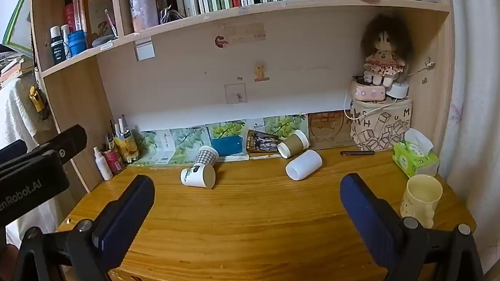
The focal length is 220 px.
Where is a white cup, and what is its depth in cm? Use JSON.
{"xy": [201, 175], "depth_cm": 58.2}
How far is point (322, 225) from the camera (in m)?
0.425
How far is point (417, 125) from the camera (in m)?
0.552
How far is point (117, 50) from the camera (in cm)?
72.7
